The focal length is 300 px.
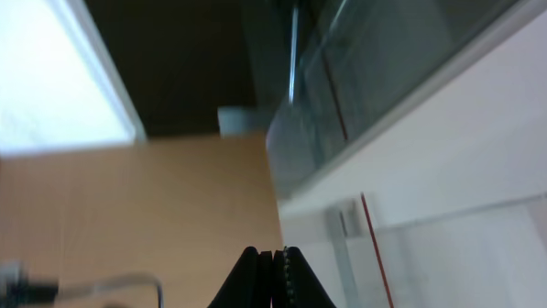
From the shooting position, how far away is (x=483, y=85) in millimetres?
968

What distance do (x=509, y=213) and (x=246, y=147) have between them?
178.8 centimetres

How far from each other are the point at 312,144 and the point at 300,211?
1104 mm

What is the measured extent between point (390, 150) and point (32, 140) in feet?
5.14

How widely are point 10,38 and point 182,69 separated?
1.884 ft

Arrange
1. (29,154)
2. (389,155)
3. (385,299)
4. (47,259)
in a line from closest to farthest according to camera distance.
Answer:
(47,259), (29,154), (389,155), (385,299)

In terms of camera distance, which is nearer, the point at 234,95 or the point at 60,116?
the point at 60,116

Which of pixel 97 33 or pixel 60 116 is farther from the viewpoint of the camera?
pixel 60 116

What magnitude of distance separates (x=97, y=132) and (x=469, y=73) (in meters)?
1.12

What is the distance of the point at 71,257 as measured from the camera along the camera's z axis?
0.79 metres

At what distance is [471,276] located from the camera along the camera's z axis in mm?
2222

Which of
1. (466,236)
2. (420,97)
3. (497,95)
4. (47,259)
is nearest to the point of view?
(47,259)

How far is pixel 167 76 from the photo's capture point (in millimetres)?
1008

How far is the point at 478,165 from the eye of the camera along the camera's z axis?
150.3 cm

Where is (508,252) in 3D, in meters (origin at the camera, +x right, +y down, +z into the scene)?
(1.504, 0.632, 1.885)

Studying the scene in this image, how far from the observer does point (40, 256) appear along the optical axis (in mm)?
771

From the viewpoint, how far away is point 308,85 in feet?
10.02

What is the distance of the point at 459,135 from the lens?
1364mm

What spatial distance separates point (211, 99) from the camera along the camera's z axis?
1012mm

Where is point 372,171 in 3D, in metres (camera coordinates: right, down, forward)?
(0.691, 0.125, 2.081)

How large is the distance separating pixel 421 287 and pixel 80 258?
3.02 metres

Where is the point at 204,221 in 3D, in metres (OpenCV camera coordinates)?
(-0.206, 0.202, 0.888)

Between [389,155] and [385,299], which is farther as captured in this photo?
[385,299]
